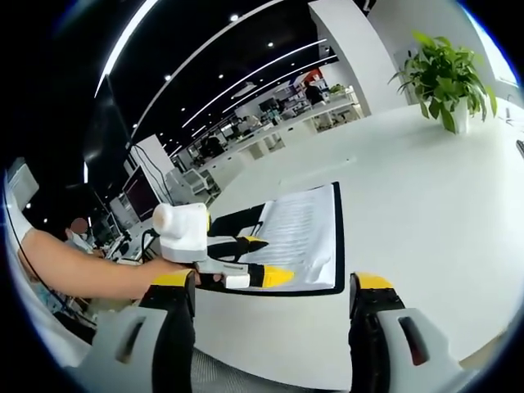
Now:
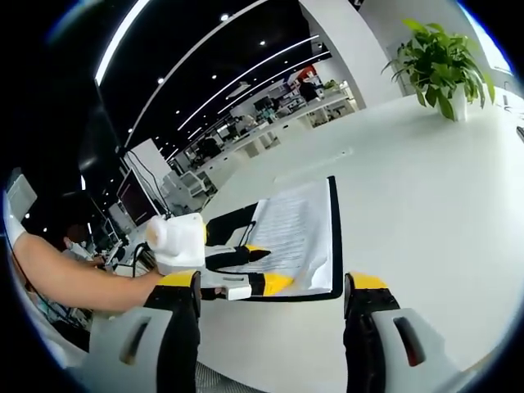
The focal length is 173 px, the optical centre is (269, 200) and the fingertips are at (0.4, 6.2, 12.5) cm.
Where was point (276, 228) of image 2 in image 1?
[281, 228]
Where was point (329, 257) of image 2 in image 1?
[332, 256]
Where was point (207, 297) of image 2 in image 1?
[206, 286]
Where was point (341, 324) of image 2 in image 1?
[346, 323]
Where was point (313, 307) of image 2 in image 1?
[316, 302]
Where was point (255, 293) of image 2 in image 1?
[254, 283]
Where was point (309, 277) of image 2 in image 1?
[313, 273]
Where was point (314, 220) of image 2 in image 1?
[319, 222]
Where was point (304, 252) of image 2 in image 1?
[309, 250]
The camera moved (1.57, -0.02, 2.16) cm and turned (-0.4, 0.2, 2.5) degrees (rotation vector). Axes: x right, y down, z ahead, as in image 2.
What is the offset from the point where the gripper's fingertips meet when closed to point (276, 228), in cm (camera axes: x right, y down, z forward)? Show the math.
Same point in image 1: (281, 228)
Lens distortion: small
Without the rotation = (281, 228) rotated by (0.4, -0.2, -2.5) degrees = (282, 226)
Disparity in x = 282 - 276 = 6 px, too small to triangulate
Depth ≈ 36.2 cm
Right of the camera = (x - centre x) * depth / focal length = (276 - 269) * 36.2 / 173 = 1.5 cm
Down from the camera = (y - centre y) * depth / focal length = (228 - 200) * 36.2 / 173 = 5.9 cm
From the fingertips = (right, down, depth) - fingertips = (1.5, 5.9, 36.2) - (0.4, 6.2, 12.5) = (1.1, -0.3, 23.7) cm
If I closed now, would that point be between the fingertips? no
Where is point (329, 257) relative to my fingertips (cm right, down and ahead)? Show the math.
Same point in image 1: (332, 256)
Lens distortion: small
Without the rotation = (332, 256) rotated by (0.4, -0.2, -2.5) degrees = (334, 252)
Disparity in x = 334 - 329 = 5 px, too small to triangulate
Depth ≈ 23.3 cm
Right of the camera ≈ 8.8 cm
Down from the camera ≈ 8.4 cm
From the fingertips = (right, down, depth) - fingertips = (8.8, 8.4, 23.3) - (0.4, 6.2, 12.5) = (8.4, 2.2, 10.8) cm
If I closed now, would that point be between the fingertips? no
